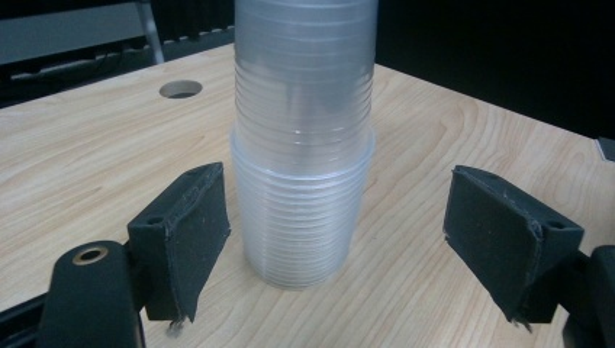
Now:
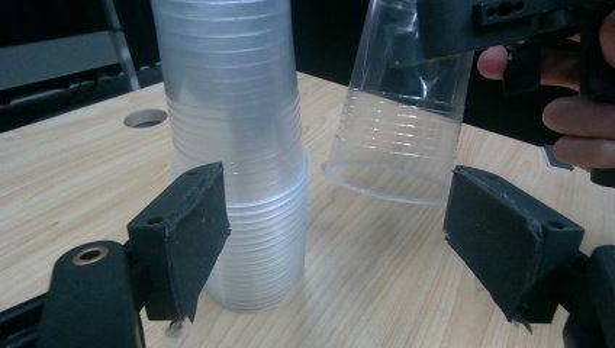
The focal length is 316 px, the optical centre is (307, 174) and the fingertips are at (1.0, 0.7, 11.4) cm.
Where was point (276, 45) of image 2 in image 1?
[359, 21]
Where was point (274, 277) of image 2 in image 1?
[322, 257]
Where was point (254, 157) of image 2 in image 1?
[320, 128]
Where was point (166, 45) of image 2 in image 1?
[242, 12]
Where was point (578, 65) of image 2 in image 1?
out of view
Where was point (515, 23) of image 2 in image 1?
out of view
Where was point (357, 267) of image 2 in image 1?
[402, 252]
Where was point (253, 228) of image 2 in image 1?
[307, 204]
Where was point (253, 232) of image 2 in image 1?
[306, 209]
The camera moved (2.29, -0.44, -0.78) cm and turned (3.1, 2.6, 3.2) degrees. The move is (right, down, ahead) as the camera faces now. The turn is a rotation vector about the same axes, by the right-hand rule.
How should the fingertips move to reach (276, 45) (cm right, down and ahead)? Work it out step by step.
Match in image 1: (359, 21)
Lens distortion: small
With the camera's turn undone = (359, 21) rotated by (-3.1, -2.6, -3.2) degrees = (335, 40)
Parallax in x = 335 - 276 = 59 px
Pixels from centre = 335 - 307 = 28 px
Depth = (focal length * move right - pixels from centre * move ahead) / parallax = (316 * 2.29 - 28 * (-0.78)) / 59 = (723.64 - (-21.84)) / 59 = 745.48 / 59 = 12.6 cm
Right of the camera = (x - centre x) * depth / focal length = (276 - 307) * 12.6 / 316 = -1.2 cm
Down from the camera = (y - centre y) * depth / focal length = (45 - 174) * 12.6 / 316 = -5.1 cm
From the fingertips = (right, down, depth) - fingertips = (-1.2, -5.1, 12.6) - (1.0, 0.7, 11.4) = (-2.2, -5.8, 1.2) cm
Between the fingers? no
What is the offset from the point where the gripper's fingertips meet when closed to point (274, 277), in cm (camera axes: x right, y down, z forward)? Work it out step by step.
Match in image 1: (322, 257)
Lens distortion: small
With the camera's turn undone = (322, 257) rotated by (-3.1, -2.6, -3.2) degrees = (313, 275)
Parallax in x = 313 - 274 = 39 px
Pixels from centre = 313 - 307 = 6 px
Depth = (focal length * move right - pixels from centre * move ahead) / parallax = (316 * 2.29 - 6 * (-0.78)) / 39 = (723.64 - (-4.68)) / 39 = 728.32 / 39 = 18.7 cm
Right of the camera = (x - centre x) * depth / focal length = (274 - 307) * 18.7 / 316 = -2.0 cm
Down from the camera = (y - centre y) * depth / focal length = (277 - 174) * 18.7 / 316 = 6.1 cm
From the fingertips = (right, down, depth) - fingertips = (-2.0, 6.1, 18.7) - (1.0, 0.7, 11.4) = (-3.0, 5.4, 7.3) cm
Between the fingers? no
